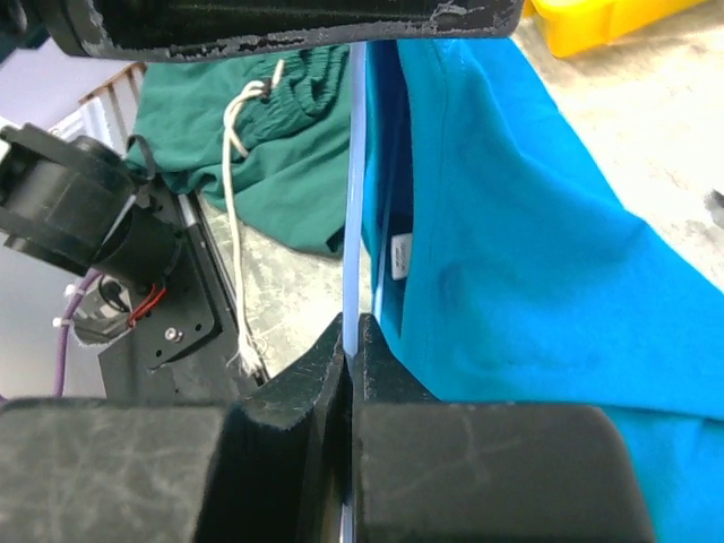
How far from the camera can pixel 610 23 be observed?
327mm

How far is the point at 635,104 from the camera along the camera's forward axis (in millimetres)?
326

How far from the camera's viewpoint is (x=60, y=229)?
279 millimetres

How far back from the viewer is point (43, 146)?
0.273 meters

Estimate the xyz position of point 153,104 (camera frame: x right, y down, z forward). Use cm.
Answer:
(-22.2, -16.8, 45.0)

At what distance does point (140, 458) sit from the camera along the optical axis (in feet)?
0.102

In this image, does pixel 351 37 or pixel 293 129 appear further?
pixel 293 129

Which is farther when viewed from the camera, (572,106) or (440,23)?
(572,106)

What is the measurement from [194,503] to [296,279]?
333 mm

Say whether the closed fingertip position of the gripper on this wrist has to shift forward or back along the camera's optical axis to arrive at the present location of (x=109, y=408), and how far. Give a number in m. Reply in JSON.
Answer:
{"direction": "back", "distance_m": 0.116}

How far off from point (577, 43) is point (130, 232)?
380mm

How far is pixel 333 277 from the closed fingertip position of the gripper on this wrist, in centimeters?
20.1

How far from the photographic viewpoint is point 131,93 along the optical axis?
535mm

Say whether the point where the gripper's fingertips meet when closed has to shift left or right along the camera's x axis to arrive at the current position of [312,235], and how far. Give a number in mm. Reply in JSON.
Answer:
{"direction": "left", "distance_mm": 41}

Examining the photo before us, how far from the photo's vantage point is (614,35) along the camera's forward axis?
0.346 meters

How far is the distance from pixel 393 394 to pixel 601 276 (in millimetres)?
206

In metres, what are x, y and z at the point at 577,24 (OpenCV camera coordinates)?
(0.152, -0.180, 0.323)

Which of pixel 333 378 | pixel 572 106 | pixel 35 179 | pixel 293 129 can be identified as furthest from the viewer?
pixel 293 129

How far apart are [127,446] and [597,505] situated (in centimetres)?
3.3

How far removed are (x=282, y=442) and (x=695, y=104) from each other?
383 mm

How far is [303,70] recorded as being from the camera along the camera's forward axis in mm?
393

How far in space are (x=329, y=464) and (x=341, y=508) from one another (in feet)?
0.085

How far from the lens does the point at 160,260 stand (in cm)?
37.3

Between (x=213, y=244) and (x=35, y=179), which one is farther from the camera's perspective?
(x=213, y=244)

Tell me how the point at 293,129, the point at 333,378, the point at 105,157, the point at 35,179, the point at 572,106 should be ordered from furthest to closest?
1. the point at 293,129
2. the point at 572,106
3. the point at 105,157
4. the point at 35,179
5. the point at 333,378

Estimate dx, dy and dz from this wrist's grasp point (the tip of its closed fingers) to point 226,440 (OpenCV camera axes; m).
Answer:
(-0.006, -0.005, -0.116)

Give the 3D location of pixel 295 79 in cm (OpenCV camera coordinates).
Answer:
(-6.6, -16.7, 38.9)
